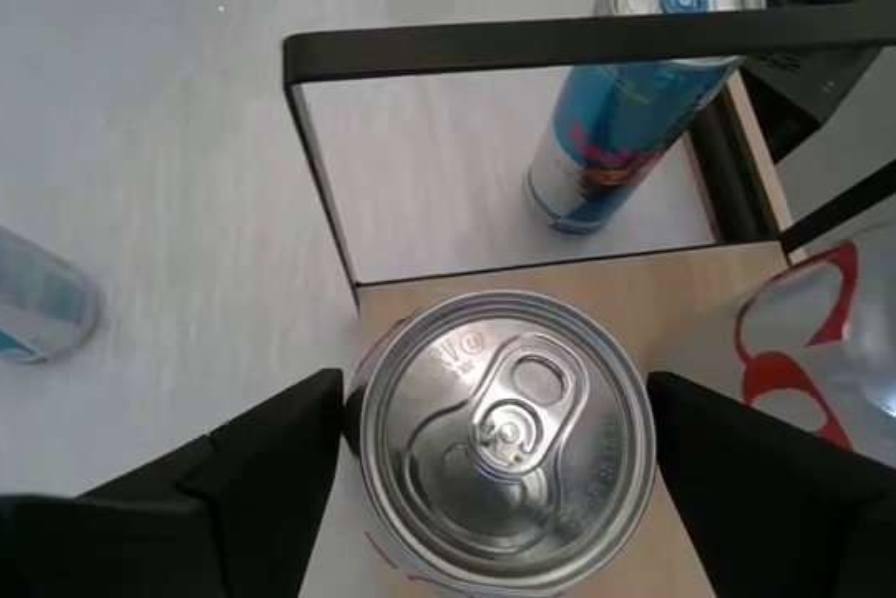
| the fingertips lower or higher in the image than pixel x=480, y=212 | lower |
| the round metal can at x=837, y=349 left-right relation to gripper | right |
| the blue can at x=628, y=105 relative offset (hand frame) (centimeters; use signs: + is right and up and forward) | [5.4, 5.4, 10.9] |
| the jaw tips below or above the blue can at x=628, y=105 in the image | below |
